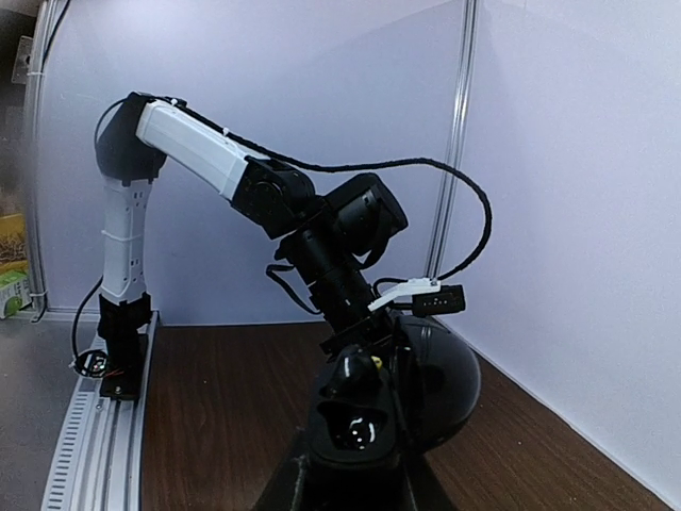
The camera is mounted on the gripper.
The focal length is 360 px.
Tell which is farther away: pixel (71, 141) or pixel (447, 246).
pixel (447, 246)

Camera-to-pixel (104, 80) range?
56.2 cm

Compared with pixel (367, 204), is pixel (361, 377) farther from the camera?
no

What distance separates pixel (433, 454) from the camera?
47.4 cm

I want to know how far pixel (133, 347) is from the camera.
53.3 cm

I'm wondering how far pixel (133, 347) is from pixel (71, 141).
44.3 cm

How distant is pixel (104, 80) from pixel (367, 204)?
63.6 cm

